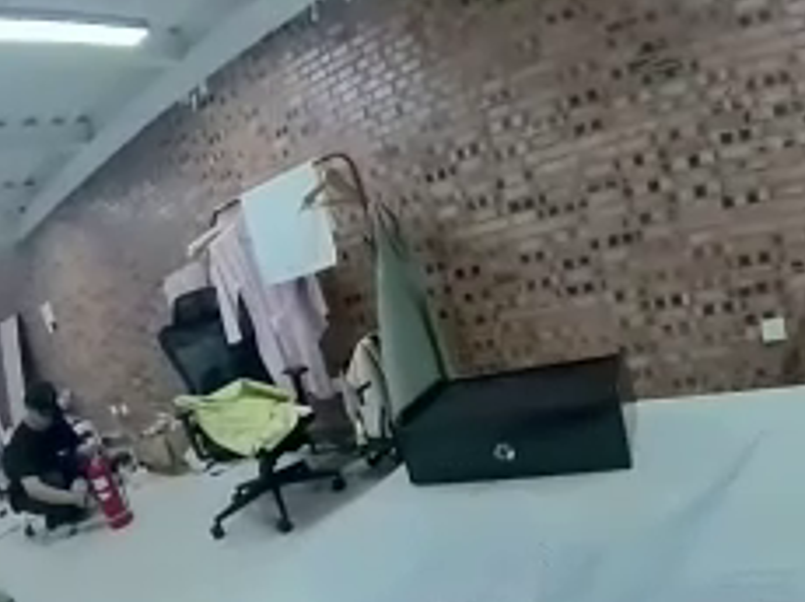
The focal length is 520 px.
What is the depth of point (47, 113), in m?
3.24
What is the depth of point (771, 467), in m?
0.41
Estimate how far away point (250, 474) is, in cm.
303.7
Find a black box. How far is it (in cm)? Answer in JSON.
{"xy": [526, 421], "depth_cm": 50.3}
